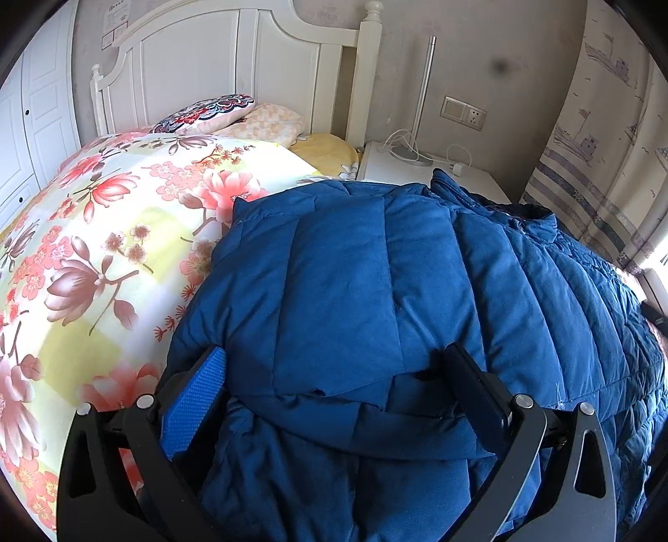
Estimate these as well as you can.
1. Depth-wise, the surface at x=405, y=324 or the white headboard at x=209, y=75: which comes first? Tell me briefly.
Going with the surface at x=405, y=324.
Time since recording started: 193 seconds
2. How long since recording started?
193 seconds
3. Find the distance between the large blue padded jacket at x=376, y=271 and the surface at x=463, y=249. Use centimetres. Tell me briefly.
6.5 cm or so.
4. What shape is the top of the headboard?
It is curved, arching up in the middle.
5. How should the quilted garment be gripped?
Gently, by a fold of fabric.
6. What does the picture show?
A gripper is in front of a blue quilted garment beside a bed with floral bedding in a bedroom.
